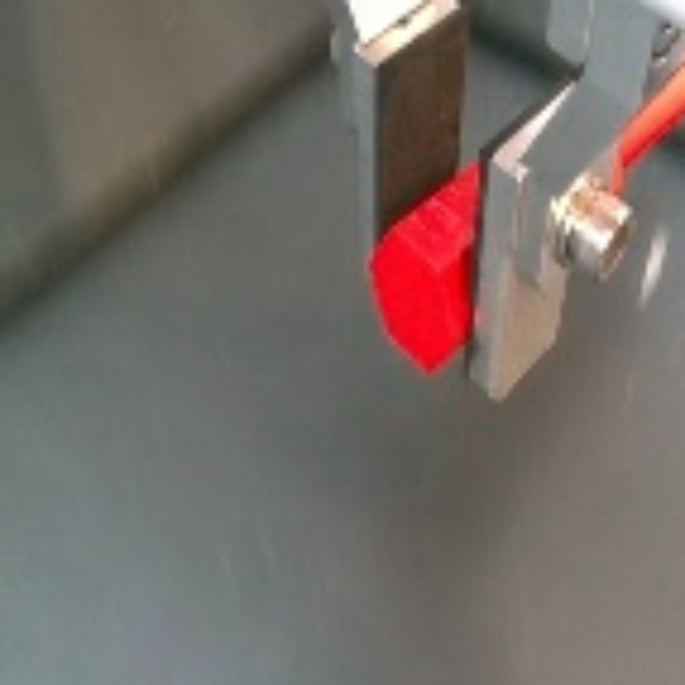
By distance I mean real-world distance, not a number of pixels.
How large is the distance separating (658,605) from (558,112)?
0.078m

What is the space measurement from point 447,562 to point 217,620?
0.046 meters

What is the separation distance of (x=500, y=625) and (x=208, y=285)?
0.324 feet

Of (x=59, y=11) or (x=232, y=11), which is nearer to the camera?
(x=59, y=11)

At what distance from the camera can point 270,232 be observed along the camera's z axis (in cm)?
20.7

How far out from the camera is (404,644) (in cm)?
14.1

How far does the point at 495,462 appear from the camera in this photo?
0.536ft

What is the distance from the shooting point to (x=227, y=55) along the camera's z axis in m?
0.227

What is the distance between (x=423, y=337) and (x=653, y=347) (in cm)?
6.9

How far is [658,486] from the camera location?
0.159 metres

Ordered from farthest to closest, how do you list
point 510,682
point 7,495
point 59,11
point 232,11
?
point 232,11 → point 59,11 → point 7,495 → point 510,682

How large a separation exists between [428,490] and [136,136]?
0.357 feet

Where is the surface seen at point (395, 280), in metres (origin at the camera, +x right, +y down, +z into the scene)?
(0.010, -0.009, 0.147)

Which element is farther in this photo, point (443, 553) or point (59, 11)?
point (59, 11)

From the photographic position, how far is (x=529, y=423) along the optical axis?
16.9cm

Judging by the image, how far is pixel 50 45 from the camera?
0.198 m

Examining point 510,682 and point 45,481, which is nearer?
point 510,682

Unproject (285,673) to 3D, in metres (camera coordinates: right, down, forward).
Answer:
(-0.011, 0.047, 0.138)

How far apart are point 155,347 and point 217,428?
0.026 metres

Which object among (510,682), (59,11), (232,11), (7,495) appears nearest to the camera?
(510,682)

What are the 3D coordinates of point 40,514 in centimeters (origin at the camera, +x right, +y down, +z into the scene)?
(-6.2, 2.7, 15.9)

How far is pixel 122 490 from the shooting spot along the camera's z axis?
16.2 cm

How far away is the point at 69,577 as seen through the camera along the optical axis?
151mm
